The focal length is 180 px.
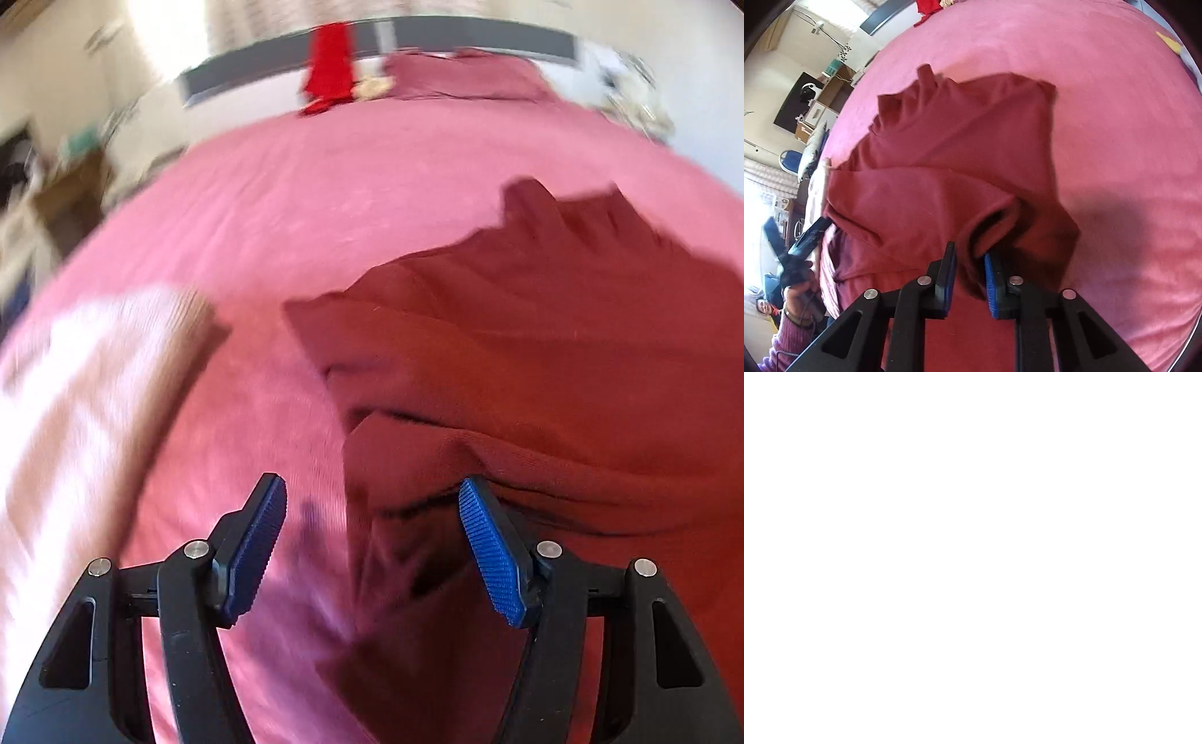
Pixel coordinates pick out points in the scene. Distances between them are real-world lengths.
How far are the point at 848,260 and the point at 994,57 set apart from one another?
0.378 metres

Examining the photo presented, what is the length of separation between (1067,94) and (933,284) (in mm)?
185

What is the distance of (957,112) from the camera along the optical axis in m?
0.174

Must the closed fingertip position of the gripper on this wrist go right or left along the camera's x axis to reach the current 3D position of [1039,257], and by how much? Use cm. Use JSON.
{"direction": "right", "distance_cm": 4.5}

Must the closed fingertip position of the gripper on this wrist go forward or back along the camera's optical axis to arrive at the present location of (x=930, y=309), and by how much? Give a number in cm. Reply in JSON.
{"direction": "back", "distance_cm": 6.6}

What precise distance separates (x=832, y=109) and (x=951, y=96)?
6.842 feet

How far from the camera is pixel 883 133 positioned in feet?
0.818

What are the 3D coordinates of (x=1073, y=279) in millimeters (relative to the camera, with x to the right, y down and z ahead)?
(70, 54, 95)

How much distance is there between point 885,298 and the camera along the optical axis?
67mm

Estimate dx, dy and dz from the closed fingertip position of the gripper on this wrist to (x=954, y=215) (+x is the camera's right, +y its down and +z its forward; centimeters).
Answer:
(-1.2, -2.5, 0.2)

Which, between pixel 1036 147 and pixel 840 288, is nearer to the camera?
pixel 1036 147

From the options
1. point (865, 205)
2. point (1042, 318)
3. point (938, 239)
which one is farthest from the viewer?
point (865, 205)

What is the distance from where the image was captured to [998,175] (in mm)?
136

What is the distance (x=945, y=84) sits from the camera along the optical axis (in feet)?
0.636

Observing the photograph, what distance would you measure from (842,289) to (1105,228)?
36.8 cm

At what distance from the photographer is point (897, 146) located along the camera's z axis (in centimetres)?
21.9

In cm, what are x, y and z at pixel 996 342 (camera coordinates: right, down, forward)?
(2.0, 11.1, 10.2)

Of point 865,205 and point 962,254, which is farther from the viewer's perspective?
point 865,205

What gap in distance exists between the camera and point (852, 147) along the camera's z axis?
1.157ft

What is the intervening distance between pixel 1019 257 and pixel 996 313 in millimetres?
54

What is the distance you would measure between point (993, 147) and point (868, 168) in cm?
20.8

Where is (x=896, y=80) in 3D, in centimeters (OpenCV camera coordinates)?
(-18.8, -30.4, 35.0)

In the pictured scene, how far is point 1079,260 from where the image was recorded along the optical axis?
0.097 meters

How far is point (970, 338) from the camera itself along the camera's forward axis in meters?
0.113

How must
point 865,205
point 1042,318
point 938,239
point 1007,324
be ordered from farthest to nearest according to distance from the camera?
point 865,205 → point 938,239 → point 1007,324 → point 1042,318

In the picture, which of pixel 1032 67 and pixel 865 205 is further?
pixel 865 205

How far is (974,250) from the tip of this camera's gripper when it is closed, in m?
0.017
